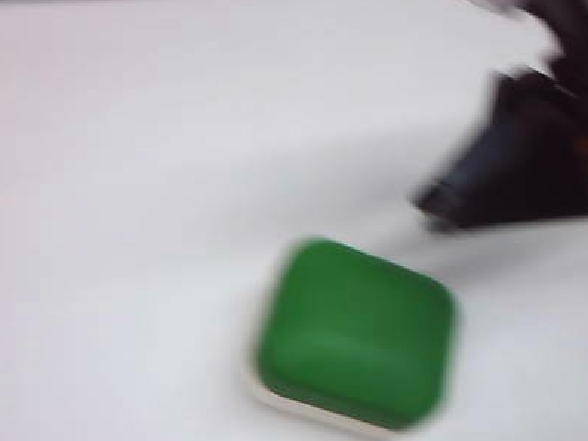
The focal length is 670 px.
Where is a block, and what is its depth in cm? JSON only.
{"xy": [357, 323], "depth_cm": 33.5}
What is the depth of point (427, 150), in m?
0.49
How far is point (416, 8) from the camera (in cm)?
55.8
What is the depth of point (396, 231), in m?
0.44
